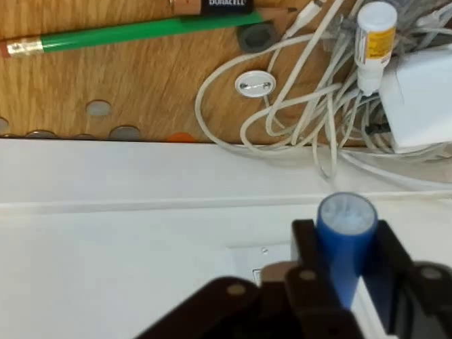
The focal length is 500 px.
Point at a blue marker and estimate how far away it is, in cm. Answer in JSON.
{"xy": [345, 212], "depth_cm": 15.7}
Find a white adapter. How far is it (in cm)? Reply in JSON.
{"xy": [432, 99], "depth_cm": 38.5}
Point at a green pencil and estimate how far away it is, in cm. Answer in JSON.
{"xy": [26, 46], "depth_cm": 29.6}
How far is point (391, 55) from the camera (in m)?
0.378
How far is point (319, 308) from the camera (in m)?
0.107
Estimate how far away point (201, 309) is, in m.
0.112
